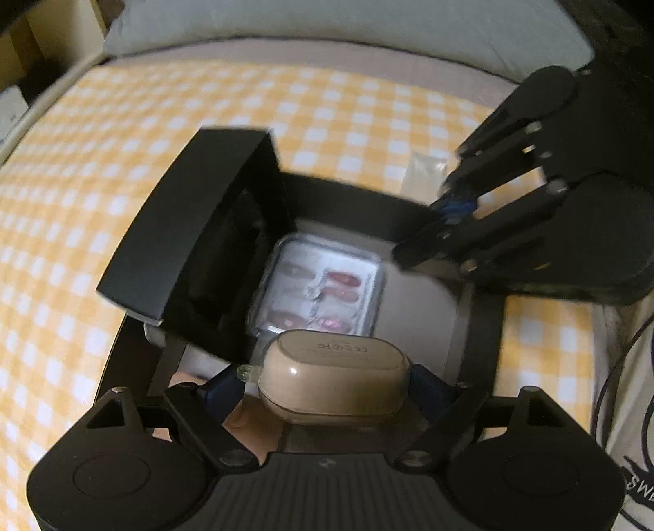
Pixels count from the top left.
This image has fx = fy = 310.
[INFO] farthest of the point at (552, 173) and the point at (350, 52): The point at (350, 52)
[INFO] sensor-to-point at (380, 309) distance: 0.20 meters
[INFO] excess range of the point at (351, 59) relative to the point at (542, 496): 0.29 meters
